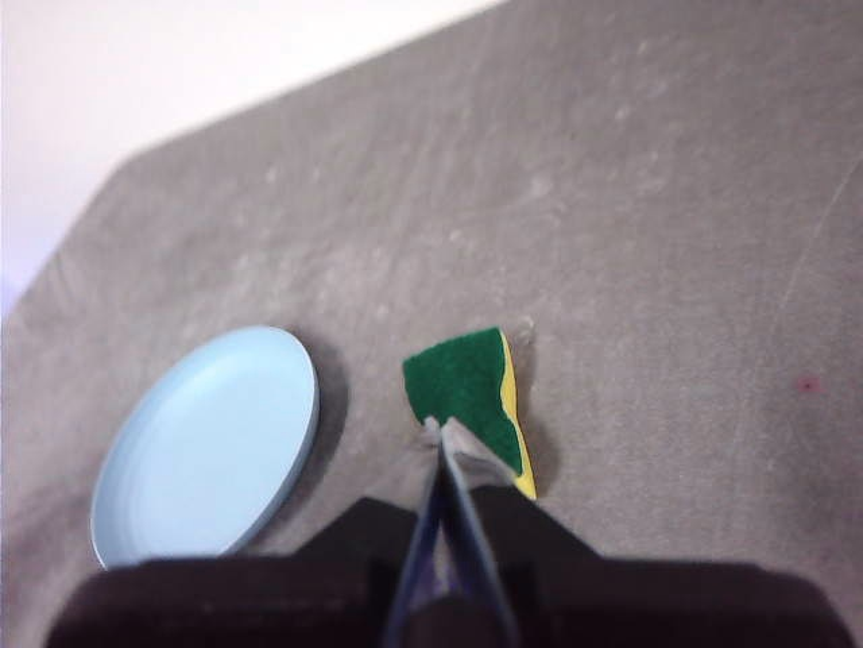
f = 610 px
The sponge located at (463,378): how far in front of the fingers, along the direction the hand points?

About 0.202 meters.

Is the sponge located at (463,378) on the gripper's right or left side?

Right.

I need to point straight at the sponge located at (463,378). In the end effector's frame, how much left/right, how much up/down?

Right: 0.013 meters / down: 0.086 meters.

